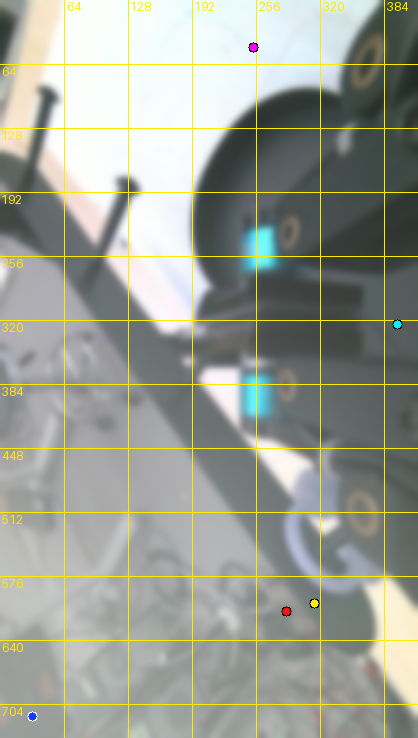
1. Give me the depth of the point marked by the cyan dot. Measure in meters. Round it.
0.25
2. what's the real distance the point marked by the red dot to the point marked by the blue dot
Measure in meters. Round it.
1.68
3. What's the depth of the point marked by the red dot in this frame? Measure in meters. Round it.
1.09
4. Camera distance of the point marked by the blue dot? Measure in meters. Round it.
1.85
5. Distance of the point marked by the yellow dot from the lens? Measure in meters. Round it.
0.10
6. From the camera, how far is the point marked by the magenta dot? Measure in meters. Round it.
0.30
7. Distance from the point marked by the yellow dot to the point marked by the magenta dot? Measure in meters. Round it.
0.37
